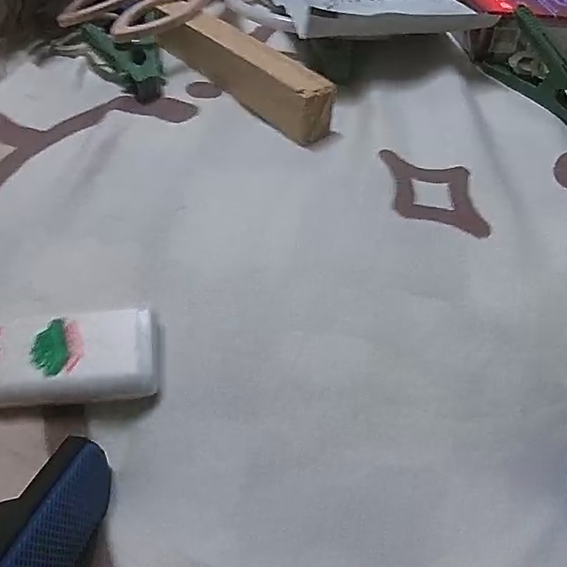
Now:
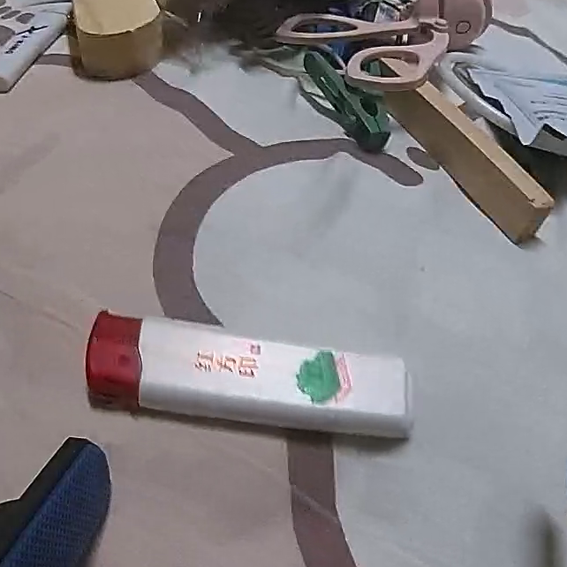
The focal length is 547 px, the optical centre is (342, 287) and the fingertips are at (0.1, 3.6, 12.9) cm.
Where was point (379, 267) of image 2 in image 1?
[135, 215]
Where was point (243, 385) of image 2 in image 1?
out of view
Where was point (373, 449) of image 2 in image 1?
[128, 414]
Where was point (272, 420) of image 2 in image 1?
[24, 401]
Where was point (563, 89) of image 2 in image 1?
out of view
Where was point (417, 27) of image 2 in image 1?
out of view
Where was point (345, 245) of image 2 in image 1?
[105, 204]
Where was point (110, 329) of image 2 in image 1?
out of view
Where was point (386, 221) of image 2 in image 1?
[148, 166]
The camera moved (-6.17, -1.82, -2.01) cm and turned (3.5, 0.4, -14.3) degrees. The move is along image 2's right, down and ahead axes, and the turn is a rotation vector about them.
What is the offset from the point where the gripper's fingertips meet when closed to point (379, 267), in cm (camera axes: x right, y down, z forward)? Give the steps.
Same point in image 1: (135, 215)
Lens distortion: noticeable, but triangulation still works here
With the camera's turn undone = (135, 215) rotated by (-3.5, -0.4, 14.3) degrees = (152, 199)
Parallax in x = 152 − 379 = -227 px
Pixels from centre = 152 − 342 = -190 px
Depth = (focal length × move right − pixels from centre × move ahead) / parallax = (547 × (-6.17) − (-190) × (-2.01)) / (-227) = (-3374.99 − 381.9) / (-227) = -3756.89 / (-227) = 16.6 cm
Right of the camera = (x − centre x) × depth / focal length = (379 − 342) × 16.6 / 547 = 1.1 cm
Down from the camera = (y − centre y) × depth / focal length = (267 − 287) × 16.6 / 547 = -0.6 cm
Offset = (right, down, depth) − fingertips = (1.1, -0.6, 16.6) − (0.1, 3.6, 12.9) = (1.0, -4.2, 3.7) cm
Between the fingers? no
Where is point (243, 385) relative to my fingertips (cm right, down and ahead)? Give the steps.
Same point in image 1: out of view, so can't triangulate
Depth ≈ 12.2 cm
Right of the camera = (x − centre x) × depth / focal length = (243 − 342) × 12.2 / 547 = -2.2 cm
Down from the camera = (y − centre y) × depth / focal length = (385 − 287) × 12.2 / 547 = 2.2 cm
Offset = (right, down, depth) − fingertips = (-2.2, 2.2, 12.2) − (0.1, 3.6, 12.9) = (-2.3, -1.4, -0.7) cm
Between the fingers? maybe
